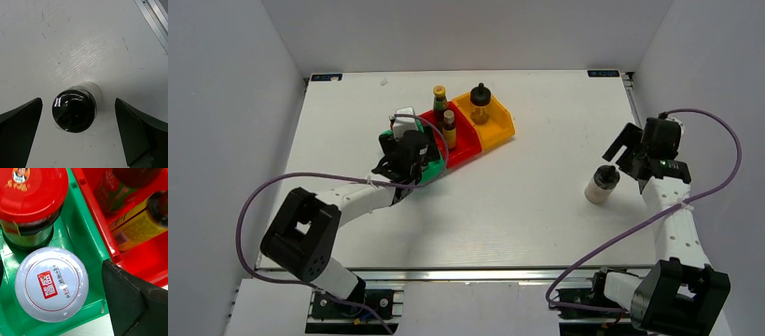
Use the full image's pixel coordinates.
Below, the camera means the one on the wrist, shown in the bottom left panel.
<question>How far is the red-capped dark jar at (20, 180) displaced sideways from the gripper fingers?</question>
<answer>2 cm left</answer>
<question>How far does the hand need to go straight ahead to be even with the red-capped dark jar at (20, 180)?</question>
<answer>3 cm</answer>
